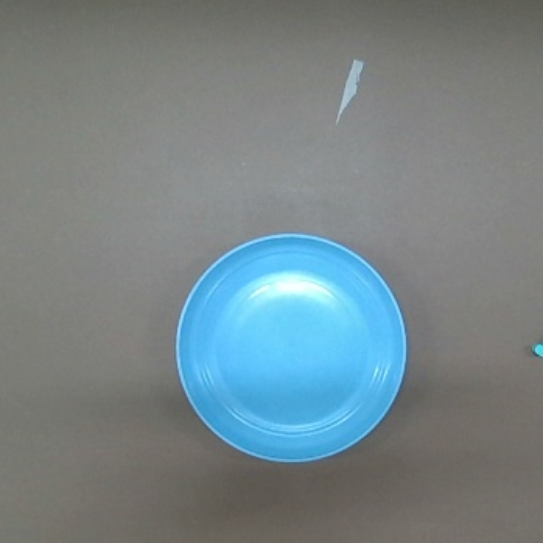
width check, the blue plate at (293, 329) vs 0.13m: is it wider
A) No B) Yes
B)
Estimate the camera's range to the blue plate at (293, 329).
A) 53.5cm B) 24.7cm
A)
